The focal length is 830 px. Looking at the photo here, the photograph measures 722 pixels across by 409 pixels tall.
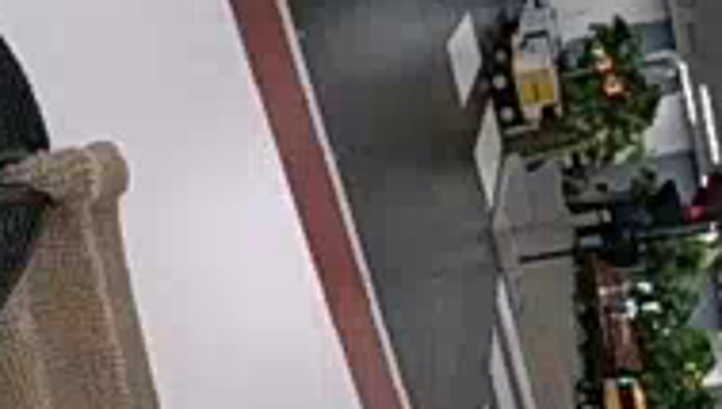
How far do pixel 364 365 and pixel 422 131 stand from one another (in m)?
2.225

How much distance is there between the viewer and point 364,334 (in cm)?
334.4

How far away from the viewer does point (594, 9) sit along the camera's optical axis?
10.336 m

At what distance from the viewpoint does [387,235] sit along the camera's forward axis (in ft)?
13.007

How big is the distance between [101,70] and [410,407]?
11.405 ft

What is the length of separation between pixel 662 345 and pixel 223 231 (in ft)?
32.961

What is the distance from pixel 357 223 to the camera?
3.538 metres

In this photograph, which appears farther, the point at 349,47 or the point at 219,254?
the point at 349,47

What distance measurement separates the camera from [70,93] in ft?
1.304

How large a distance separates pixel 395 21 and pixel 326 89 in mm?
1738

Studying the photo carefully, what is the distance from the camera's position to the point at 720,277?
10.110 metres

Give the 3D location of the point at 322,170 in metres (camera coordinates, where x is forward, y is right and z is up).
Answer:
(3.259, -0.154, 0.139)

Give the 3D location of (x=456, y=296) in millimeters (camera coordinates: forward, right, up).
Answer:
(5151, 580, -558)

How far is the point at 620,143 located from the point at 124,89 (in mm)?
9209

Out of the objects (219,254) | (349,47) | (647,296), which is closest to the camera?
(219,254)

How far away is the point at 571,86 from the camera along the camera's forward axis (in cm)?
915.4

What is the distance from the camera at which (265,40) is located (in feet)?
9.662

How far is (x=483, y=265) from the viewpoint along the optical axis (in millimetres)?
6225

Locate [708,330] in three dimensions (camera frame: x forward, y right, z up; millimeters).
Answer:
(9985, 4090, -1478)

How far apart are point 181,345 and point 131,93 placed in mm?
142

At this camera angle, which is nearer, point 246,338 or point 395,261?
point 246,338

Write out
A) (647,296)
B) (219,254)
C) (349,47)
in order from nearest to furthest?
(219,254) < (349,47) < (647,296)
